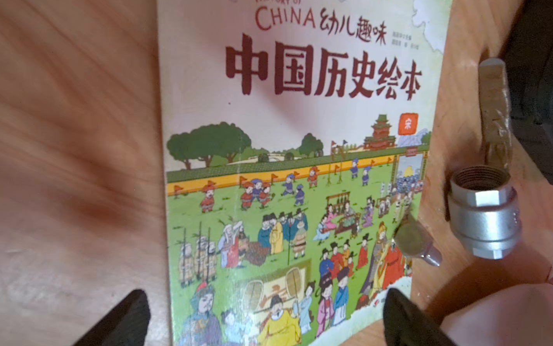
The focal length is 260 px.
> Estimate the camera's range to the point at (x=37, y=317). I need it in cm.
10.2 centimeters.
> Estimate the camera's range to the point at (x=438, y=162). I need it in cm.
22.2 centimeters.
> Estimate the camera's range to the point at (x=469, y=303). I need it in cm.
31.9 centimeters.
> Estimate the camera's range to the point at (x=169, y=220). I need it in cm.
11.3 centimeters.
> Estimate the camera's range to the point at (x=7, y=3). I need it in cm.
7.6 centimeters.
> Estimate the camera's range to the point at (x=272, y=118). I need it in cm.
12.6 centimeters.
